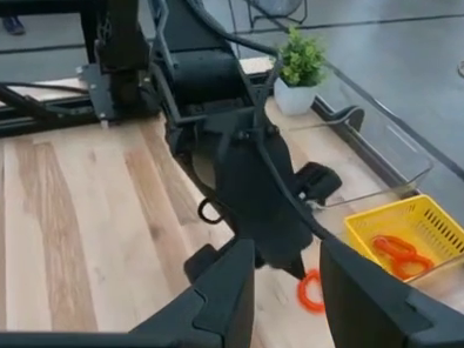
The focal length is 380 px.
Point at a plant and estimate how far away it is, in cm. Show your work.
Pixel: (301, 51)
Edges: (302, 37), (302, 86)
Size in pixels = 86 − 37 = 49 px
True size ≈ 8.8 cm
Depth = focal length × true size / size in pixels = 380 × 8.8 / 49 = 68.2 cm
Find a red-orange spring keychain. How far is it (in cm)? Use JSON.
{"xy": [314, 307], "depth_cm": 46.6}
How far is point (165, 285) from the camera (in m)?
0.474
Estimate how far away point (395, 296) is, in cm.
7.1
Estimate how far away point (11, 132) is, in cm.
64.8
